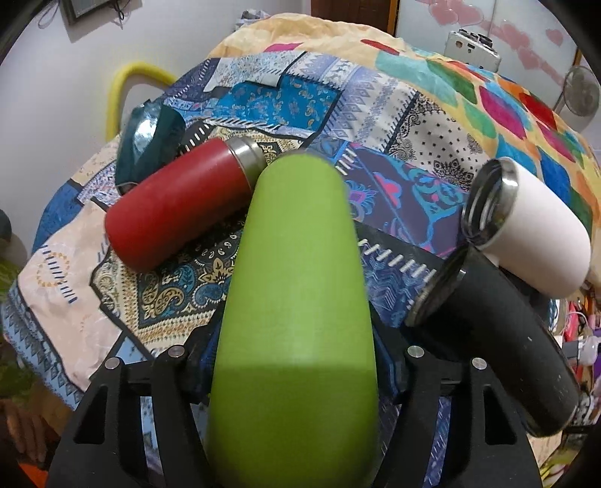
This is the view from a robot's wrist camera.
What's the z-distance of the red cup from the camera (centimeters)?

13.4cm

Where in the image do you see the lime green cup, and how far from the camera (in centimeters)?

x=297, y=300, 7.8cm

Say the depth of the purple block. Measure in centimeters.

not found

